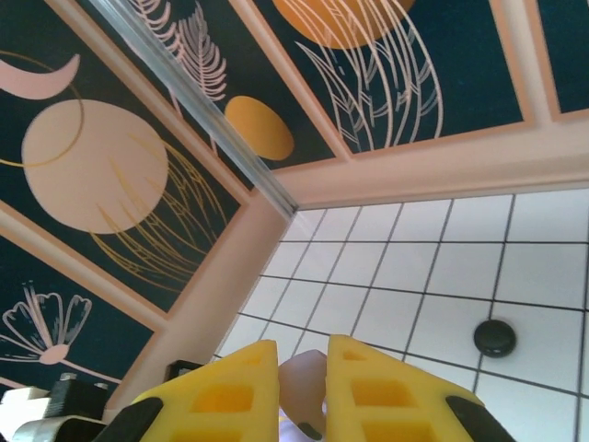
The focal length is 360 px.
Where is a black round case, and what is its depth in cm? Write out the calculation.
Location: (496, 338)
Endpoints: (495, 319), (495, 357)
Span in the image = 357 - 319 = 38 px
Real span ≈ 4.6 cm
Depth = focal length × real span / span in the image = 360 × 4.6 / 38 = 43.6 cm
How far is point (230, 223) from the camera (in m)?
0.88
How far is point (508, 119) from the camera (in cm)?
53.1
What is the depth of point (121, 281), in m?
0.71
